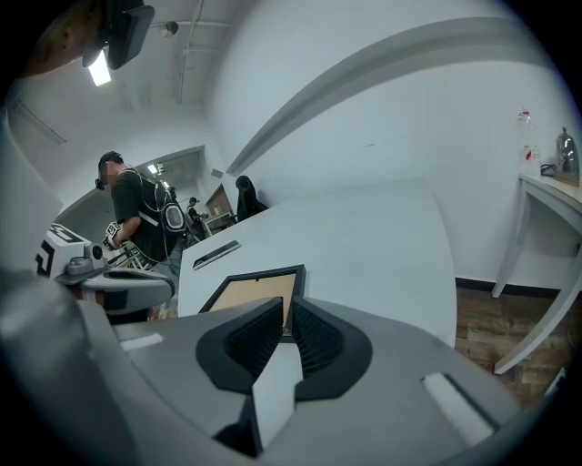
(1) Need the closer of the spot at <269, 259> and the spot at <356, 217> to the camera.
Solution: spot at <269, 259>
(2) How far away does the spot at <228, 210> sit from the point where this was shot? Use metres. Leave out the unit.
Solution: 3.81
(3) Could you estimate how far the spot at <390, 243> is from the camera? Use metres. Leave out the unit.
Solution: 0.20
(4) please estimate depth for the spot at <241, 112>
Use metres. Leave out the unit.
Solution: 1.21
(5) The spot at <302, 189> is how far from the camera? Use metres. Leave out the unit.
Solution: 1.35
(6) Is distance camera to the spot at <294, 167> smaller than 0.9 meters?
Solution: No
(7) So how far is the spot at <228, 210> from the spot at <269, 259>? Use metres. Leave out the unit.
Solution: 3.99
